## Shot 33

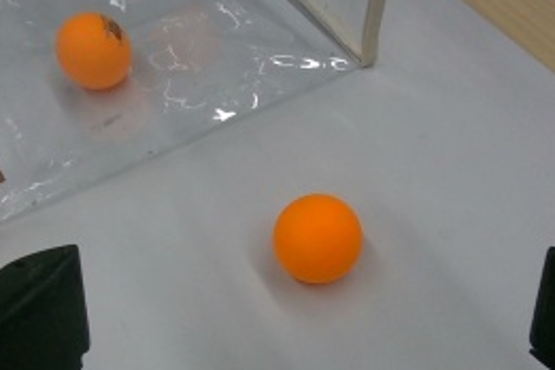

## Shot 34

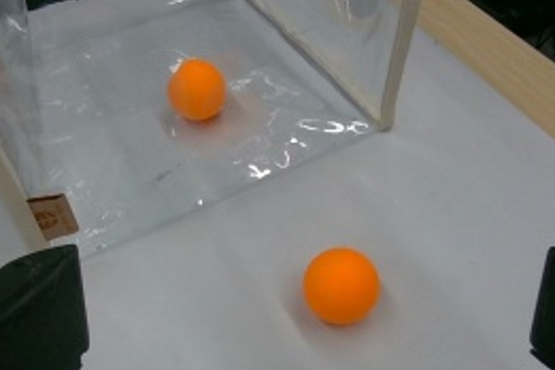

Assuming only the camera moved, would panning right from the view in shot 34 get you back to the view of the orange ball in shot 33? No
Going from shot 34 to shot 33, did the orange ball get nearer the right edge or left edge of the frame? Right edge
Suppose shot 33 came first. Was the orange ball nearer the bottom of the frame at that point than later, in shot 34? Yes
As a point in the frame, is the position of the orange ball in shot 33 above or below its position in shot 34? Below
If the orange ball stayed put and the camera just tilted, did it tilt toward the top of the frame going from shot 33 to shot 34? No
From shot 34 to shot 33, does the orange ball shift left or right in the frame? Right
